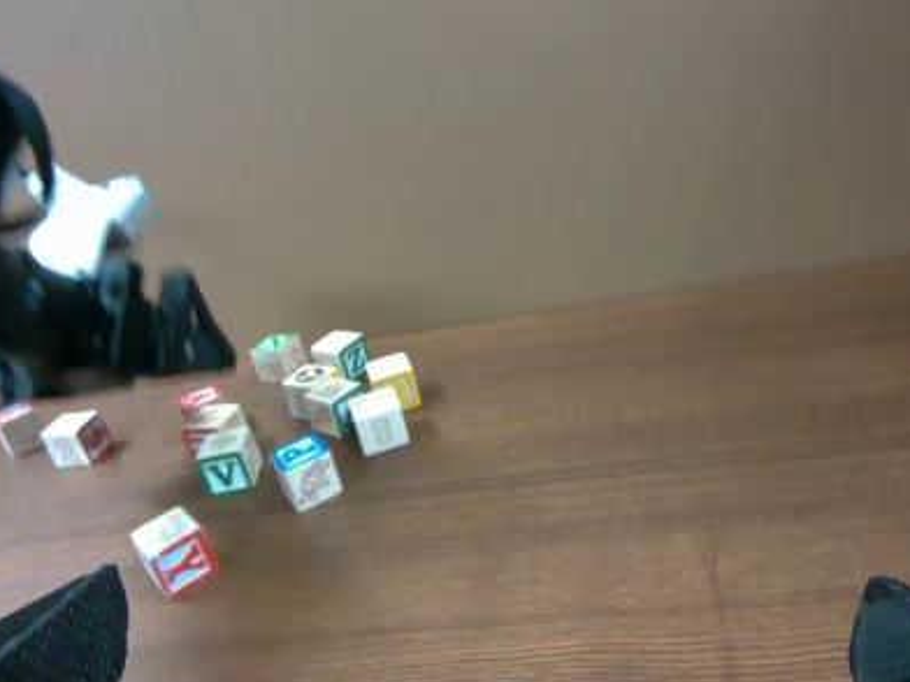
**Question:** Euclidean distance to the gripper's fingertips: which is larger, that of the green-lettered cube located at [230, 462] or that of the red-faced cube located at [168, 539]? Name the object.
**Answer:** The green-lettered cube.

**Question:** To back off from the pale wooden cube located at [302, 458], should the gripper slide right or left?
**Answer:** Right.

